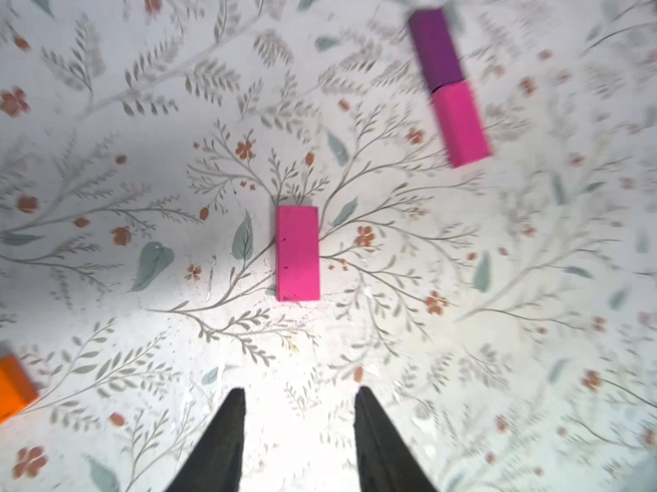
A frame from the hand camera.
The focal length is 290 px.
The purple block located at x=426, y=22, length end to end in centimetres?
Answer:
Estimated 5.9 cm.
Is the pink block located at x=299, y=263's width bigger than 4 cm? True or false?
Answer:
False
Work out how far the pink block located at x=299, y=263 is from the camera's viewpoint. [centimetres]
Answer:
19.4 cm from the camera.
